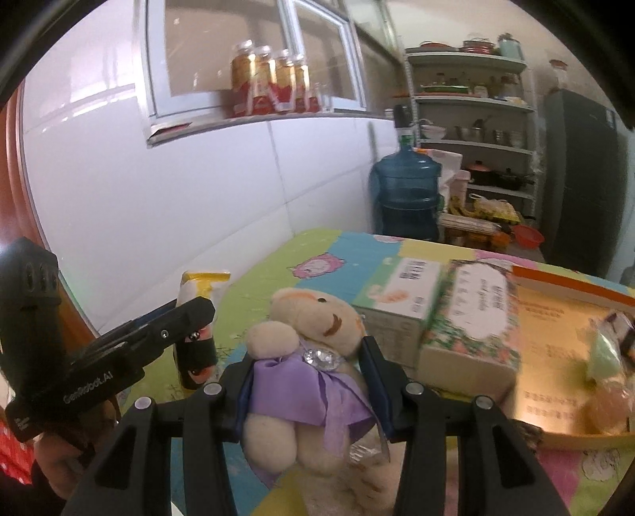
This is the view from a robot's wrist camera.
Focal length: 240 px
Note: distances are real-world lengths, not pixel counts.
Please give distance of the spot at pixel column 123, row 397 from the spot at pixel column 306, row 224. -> Roughly 53.2 centimetres
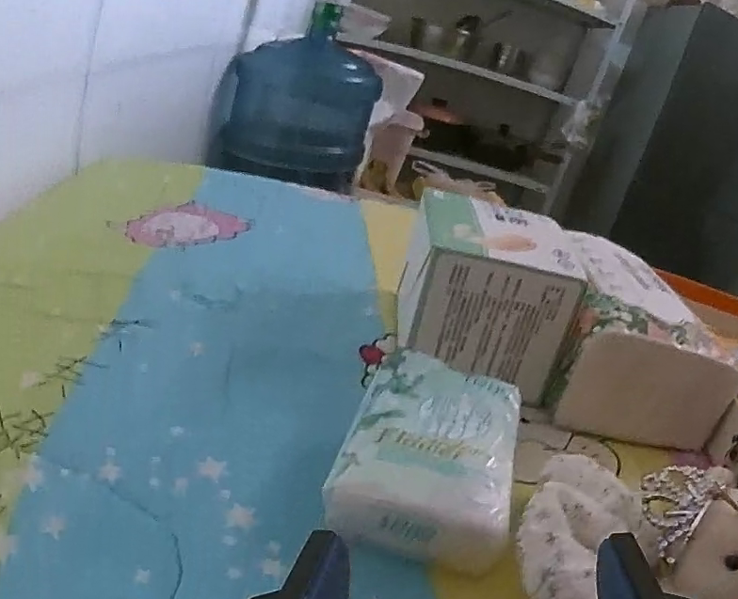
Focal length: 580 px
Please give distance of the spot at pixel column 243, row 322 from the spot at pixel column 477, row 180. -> Roughly 202.3 centimetres
